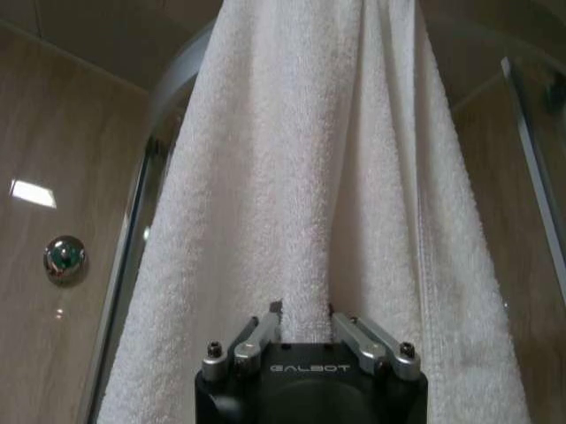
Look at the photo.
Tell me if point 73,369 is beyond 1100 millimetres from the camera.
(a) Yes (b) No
(b) No
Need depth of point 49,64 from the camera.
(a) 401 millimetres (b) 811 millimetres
(b) 811 millimetres
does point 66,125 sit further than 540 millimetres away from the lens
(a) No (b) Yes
(b) Yes
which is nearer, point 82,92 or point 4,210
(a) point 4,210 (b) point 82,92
(a) point 4,210
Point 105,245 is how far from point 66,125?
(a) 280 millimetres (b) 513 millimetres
(a) 280 millimetres
